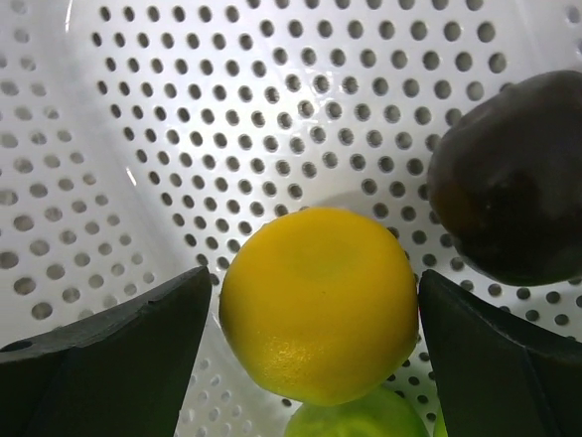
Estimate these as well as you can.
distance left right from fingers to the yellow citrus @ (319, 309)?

4 mm to the right

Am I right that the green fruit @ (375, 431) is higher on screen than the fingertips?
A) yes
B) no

B) no

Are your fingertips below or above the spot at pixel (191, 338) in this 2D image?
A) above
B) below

A) above

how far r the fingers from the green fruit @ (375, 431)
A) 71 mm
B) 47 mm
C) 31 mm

A) 71 mm

